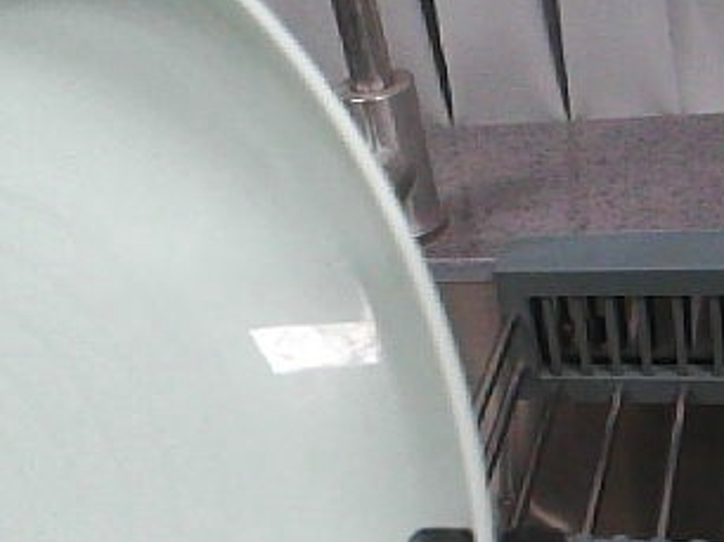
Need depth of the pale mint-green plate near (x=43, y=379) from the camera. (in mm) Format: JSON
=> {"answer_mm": 160}
